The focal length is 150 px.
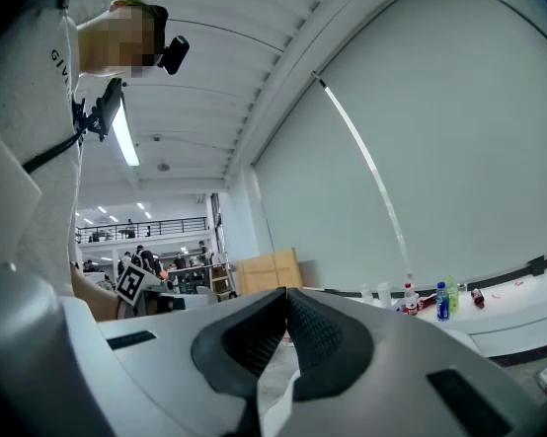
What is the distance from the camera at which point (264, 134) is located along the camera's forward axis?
213.1cm

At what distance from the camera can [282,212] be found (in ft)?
6.647

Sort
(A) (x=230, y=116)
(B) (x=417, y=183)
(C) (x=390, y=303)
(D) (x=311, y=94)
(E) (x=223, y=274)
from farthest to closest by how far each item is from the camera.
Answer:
(E) (x=223, y=274) > (A) (x=230, y=116) > (D) (x=311, y=94) > (C) (x=390, y=303) > (B) (x=417, y=183)

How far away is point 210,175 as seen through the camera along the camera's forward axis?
3325 mm

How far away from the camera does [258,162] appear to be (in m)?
2.571

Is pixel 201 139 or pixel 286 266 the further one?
pixel 201 139

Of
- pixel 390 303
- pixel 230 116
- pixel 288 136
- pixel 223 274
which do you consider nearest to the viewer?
pixel 390 303

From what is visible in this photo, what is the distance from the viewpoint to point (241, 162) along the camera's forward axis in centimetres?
273.5

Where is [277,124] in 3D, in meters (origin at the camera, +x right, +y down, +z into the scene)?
(0.046, -1.364, 1.932)

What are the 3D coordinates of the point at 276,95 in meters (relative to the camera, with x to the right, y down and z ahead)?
(0.016, -1.552, 1.535)

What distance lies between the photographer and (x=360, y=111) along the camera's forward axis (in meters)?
0.924

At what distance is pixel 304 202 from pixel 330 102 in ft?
3.601

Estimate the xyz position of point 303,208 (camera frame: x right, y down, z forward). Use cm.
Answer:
(34.3, -11.2, 166.1)

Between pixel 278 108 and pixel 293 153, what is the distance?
2.313 ft

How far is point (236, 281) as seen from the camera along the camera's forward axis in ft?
10.149

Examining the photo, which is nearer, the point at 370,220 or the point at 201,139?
the point at 370,220

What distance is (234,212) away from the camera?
324.3cm

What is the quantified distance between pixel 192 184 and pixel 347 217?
3.321 metres

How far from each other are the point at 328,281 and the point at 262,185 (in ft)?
5.916

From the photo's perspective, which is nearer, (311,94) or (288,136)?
(311,94)

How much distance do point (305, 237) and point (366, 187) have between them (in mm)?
885

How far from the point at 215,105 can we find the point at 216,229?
166.56 inches

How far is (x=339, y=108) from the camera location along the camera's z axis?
1.090 meters
